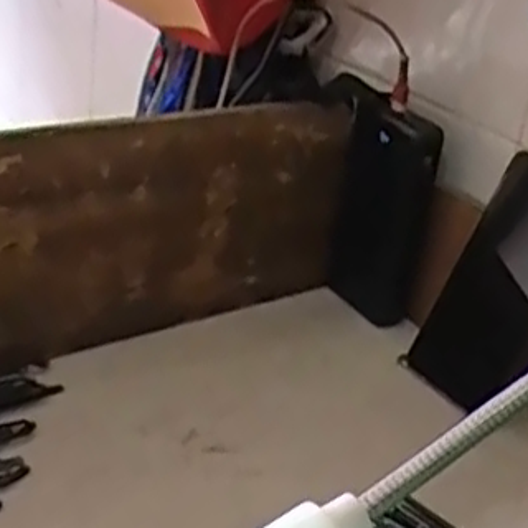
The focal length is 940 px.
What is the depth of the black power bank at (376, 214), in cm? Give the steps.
Edges: (371, 86), (377, 326)
True size: about 17.7 cm
Apparent size = sqrt((377 - 371)^2 + (326 - 86)^2) = 240 px
Depth = focal length * true size / apparent size = 940 * 17.7 / 240 = 69.3 cm
